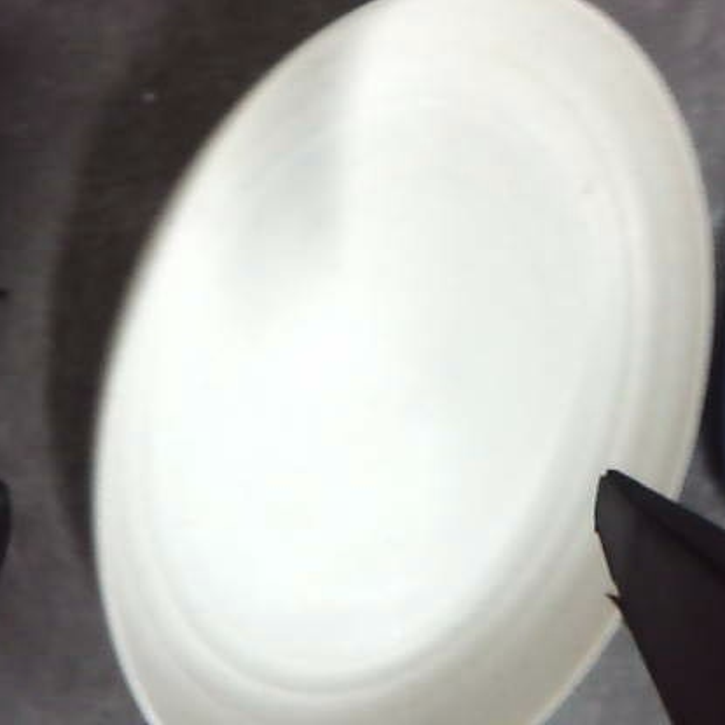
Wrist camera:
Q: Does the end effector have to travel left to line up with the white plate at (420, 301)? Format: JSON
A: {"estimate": false}
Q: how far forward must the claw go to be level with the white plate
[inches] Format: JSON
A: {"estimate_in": 3.6}
